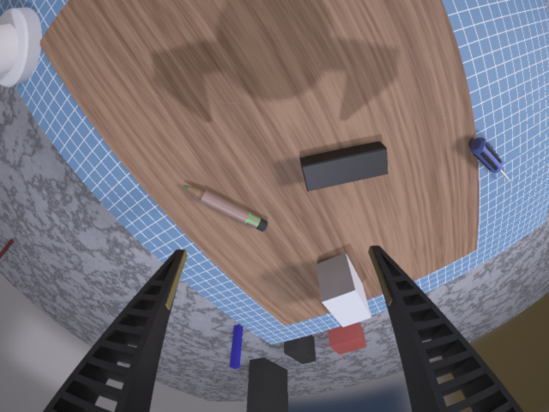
What's the z-distance of the block near (344, 166) from the camera? Reply in plain English. -> The range from the camera to the block near (344, 166) is 20.3 centimetres.
Is pixel (272, 52) further away from the camera than the marker near (229, 209)? -> No
Estimate how far from the lens the screwdriver near (487, 155) is. Reply in plain English. -> The camera's distance to the screwdriver near (487, 155) comes out to 18.7 centimetres.
From the camera's point of view, is pixel (464, 271) more than 60 centimetres away? -> No
Please identify which of pixel (161, 11) and pixel (137, 119) is nearest the camera. Reply in plain English. -> The nearer to the camera, of pixel (161, 11) and pixel (137, 119), is pixel (161, 11).
What's the camera's distance to pixel (194, 299)? Reply in plain English. -> The depth of pixel (194, 299) is 179.0 centimetres.
I'd like the distance from the camera to pixel (96, 58). Reply in plain English. -> The range from the camera to pixel (96, 58) is 15.8 centimetres.
